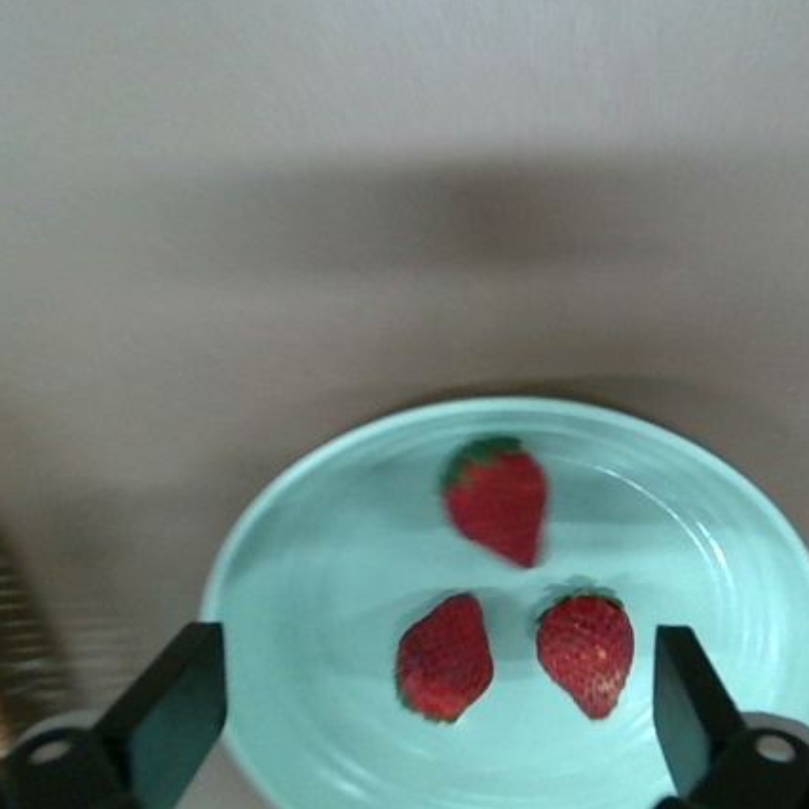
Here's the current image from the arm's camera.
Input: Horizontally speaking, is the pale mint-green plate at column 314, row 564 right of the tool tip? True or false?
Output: False.
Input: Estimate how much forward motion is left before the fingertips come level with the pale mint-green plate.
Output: 76 millimetres.
